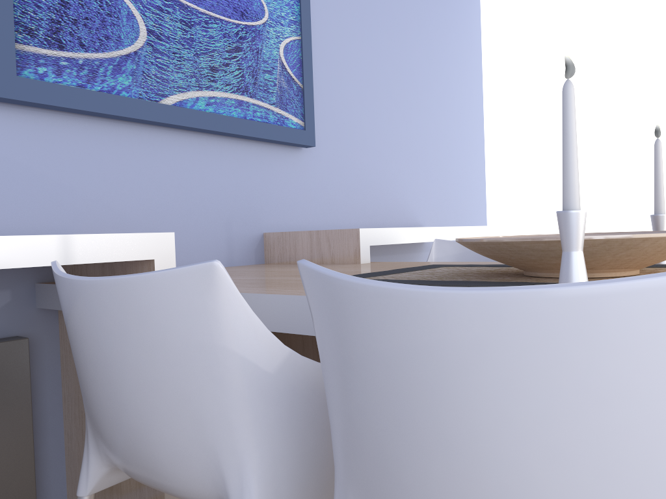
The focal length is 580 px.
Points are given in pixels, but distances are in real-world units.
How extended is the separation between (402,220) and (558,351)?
2.67 metres

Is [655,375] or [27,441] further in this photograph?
[27,441]

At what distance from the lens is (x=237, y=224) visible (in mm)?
2152

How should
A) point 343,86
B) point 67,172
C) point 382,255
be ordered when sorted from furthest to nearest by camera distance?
point 382,255
point 343,86
point 67,172

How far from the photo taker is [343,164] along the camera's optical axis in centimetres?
268

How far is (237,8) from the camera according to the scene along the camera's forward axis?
2.08 metres

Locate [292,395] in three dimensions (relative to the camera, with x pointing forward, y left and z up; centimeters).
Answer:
(85, 6, -21)

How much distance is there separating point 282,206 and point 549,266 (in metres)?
1.43

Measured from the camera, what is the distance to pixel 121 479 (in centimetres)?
109

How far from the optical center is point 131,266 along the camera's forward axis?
54.6 inches

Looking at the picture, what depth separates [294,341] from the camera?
218 cm

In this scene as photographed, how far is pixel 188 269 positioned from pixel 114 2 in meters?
1.28

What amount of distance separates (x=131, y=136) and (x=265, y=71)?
24.4 inches

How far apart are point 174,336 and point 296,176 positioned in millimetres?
1695

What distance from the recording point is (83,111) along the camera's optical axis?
63.8 inches

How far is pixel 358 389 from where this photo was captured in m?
0.59

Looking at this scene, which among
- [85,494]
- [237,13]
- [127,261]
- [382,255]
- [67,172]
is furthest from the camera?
[382,255]

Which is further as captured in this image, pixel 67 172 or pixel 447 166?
pixel 447 166

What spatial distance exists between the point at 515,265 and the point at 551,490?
28.2 inches

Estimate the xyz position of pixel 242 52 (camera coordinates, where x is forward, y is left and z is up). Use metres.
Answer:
(2.09, 0.33, 0.71)

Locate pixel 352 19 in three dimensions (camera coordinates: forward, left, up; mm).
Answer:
(2757, -95, 1102)

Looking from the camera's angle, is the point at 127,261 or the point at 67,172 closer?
the point at 127,261

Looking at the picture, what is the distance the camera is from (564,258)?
83 cm
